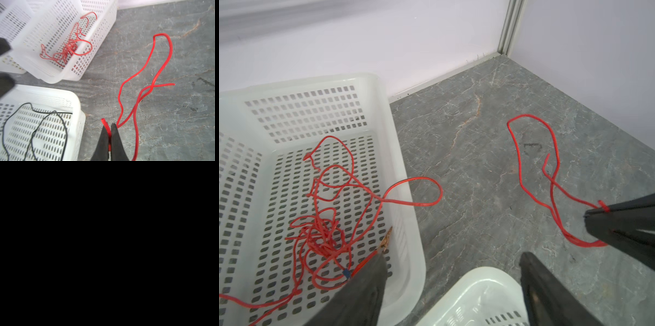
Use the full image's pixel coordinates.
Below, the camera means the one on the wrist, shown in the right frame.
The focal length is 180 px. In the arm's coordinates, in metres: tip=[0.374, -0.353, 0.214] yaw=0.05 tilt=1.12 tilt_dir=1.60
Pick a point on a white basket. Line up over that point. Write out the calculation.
White basket: pixel (394, 146)
Spot straight below the gripper: (440, 294)
Gap right in the picture ≈ -0.068 m
Gap up in the picture ≈ 0.147 m
Picture right, in the arm's axes = (cos(yaw), sin(yaw)) = (cos(0.05), sin(0.05)) = (0.999, 0.050)
Picture up, in the arm's axes = (-sin(yaw), cos(yaw)) = (-0.050, 0.999)
Move = gap right × picture right + gap up × picture up = -0.068 × (0.999, 0.050) + 0.147 × (-0.050, 0.999) = (-0.075, 0.143) m
Goal = tip + move = (0.374, -0.353) + (-0.075, 0.143) = (0.299, -0.210) m
Length of the move = √((-0.075)² + 0.143²) = 0.161 m
Lined up to begin with (within 0.02 m)? 0.161 ≥ 0.02, so no
